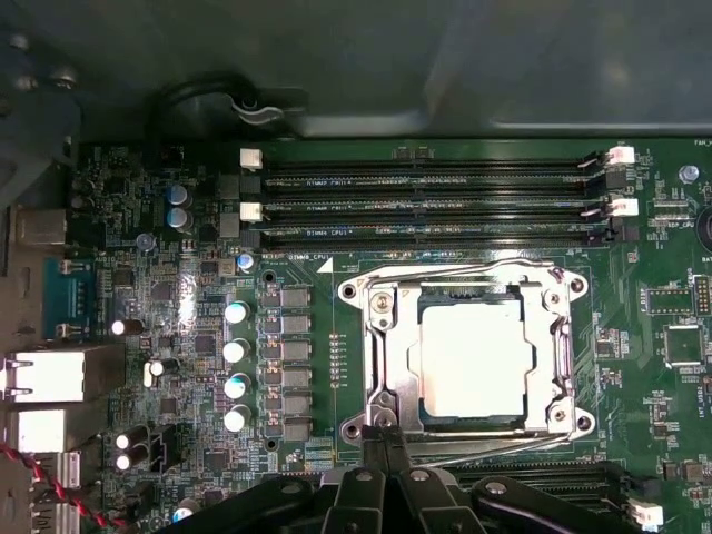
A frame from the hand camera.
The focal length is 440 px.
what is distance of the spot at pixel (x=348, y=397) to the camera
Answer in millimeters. 175 millimeters.
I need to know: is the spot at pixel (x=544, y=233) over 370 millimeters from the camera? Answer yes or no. No.
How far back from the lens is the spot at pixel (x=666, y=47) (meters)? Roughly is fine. 0.12 meters.
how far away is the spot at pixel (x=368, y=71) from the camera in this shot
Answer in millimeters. 139 millimeters.
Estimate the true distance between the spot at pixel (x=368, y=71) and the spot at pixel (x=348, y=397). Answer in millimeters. 120 millimeters.
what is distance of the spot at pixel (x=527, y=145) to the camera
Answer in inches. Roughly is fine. 7 inches.
